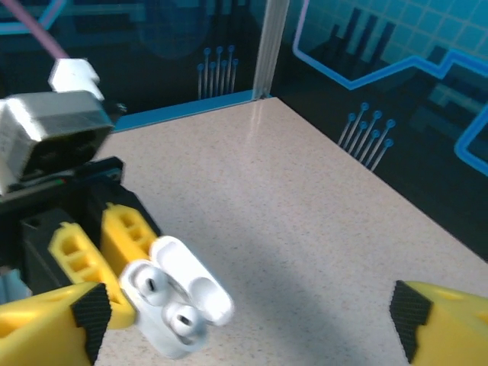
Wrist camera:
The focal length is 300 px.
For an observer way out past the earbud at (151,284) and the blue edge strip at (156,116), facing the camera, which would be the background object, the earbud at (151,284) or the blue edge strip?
the earbud
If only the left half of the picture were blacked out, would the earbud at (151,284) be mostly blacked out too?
yes
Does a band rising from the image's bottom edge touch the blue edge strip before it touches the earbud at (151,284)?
no
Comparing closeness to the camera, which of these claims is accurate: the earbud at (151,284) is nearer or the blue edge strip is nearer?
the earbud is nearer
